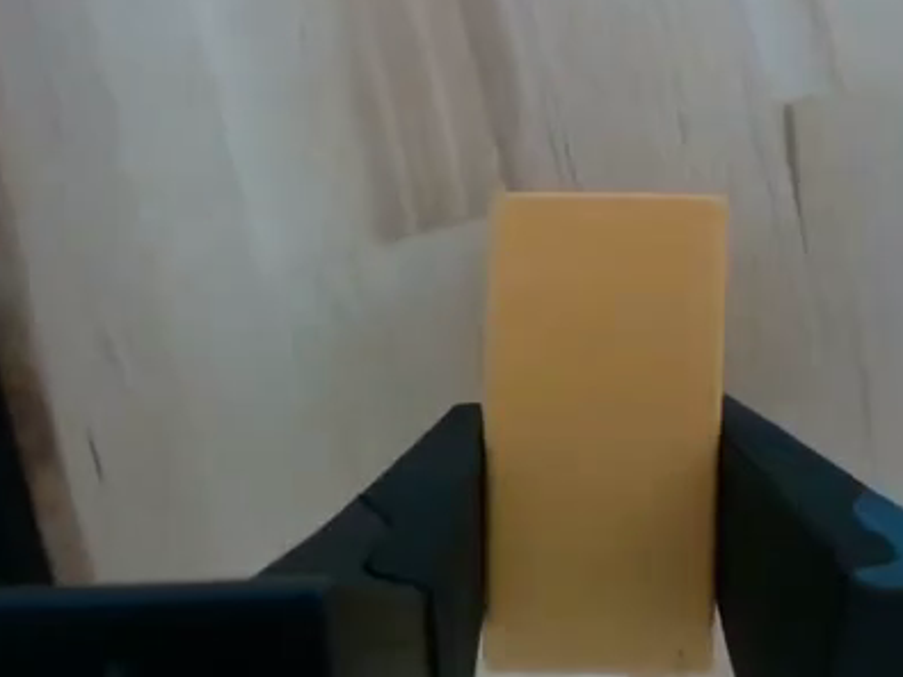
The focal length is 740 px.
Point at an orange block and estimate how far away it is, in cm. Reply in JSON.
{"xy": [609, 264], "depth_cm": 9.4}
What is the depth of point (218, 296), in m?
0.12
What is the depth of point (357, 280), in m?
0.12
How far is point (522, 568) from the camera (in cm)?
9.2
